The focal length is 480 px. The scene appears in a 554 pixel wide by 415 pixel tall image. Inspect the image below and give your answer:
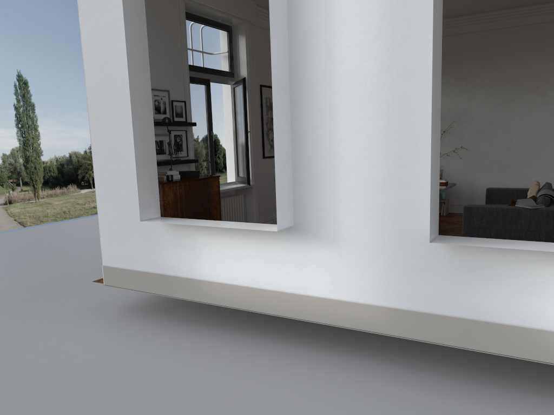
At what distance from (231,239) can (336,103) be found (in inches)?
66.3

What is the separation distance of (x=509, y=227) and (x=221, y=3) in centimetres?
532

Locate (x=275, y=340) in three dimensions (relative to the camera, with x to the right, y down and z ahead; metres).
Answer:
(-0.01, 1.28, 4.98)

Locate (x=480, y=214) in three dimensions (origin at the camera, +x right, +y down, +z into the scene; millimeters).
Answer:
(2835, -52, 6694)

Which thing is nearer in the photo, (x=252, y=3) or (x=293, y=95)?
(x=293, y=95)

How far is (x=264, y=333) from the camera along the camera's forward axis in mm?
5173

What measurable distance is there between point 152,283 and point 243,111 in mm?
3544

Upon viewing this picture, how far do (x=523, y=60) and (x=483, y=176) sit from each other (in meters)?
2.33

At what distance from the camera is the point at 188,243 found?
5049mm

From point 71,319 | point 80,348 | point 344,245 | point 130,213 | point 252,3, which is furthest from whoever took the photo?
point 252,3

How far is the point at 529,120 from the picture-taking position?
930 cm

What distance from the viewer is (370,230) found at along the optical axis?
13.1 feet

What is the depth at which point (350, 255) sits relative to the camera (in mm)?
4131

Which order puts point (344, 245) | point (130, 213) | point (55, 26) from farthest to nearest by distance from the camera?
point (55, 26) → point (130, 213) → point (344, 245)

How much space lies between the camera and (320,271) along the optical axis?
4.31 m

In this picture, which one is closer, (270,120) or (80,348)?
(80,348)

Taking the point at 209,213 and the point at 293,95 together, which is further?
the point at 209,213

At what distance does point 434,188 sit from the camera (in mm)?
3533

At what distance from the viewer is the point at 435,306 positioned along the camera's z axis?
3.83 metres

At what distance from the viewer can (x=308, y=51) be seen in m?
4.04

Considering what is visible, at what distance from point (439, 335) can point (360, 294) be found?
0.71m

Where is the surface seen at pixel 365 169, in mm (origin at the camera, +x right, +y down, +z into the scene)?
(728, -395, 3945)

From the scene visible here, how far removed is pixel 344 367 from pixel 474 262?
1.53 metres
